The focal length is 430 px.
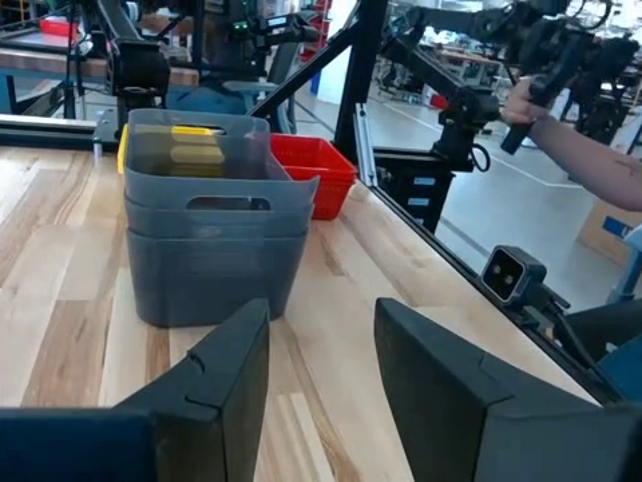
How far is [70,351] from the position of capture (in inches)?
11.71

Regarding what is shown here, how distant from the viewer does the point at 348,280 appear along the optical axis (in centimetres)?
45.5

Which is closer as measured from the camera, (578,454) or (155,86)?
(578,454)

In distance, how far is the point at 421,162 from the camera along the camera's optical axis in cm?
86.3

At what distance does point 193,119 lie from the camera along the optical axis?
453 millimetres

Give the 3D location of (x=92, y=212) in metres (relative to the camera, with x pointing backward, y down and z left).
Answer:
(-0.488, -0.034, 0.268)

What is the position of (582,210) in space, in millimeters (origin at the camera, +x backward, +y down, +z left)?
(-3828, -254, -2207)

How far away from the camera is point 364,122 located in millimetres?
779

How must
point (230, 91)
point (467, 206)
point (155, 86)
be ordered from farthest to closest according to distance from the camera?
point (467, 206)
point (230, 91)
point (155, 86)

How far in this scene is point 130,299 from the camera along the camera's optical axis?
1.188 ft

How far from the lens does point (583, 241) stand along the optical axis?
126.31 inches

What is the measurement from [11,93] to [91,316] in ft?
5.804

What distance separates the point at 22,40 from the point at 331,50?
4.869ft

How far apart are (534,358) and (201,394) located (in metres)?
0.400

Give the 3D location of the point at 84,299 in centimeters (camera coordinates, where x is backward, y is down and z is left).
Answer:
(-35.0, 4.9, 20.0)

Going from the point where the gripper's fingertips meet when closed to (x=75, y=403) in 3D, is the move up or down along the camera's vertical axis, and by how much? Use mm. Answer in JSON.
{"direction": "down", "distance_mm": 83}

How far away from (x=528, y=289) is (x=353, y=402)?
234 millimetres

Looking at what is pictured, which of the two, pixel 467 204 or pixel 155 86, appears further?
pixel 467 204

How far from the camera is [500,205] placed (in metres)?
3.569

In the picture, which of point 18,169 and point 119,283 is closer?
point 119,283

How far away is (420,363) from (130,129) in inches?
16.36

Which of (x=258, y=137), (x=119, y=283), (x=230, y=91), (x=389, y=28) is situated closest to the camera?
(x=119, y=283)

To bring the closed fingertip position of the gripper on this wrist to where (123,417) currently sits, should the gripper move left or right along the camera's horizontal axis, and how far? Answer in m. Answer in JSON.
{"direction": "left", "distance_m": 0.017}

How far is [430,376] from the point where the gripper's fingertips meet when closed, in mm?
37

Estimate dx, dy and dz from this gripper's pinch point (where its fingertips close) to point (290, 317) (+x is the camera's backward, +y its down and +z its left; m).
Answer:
(-0.272, 0.048, 0.029)

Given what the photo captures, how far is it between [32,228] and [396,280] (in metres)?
0.389

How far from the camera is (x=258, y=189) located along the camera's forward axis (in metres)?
0.300
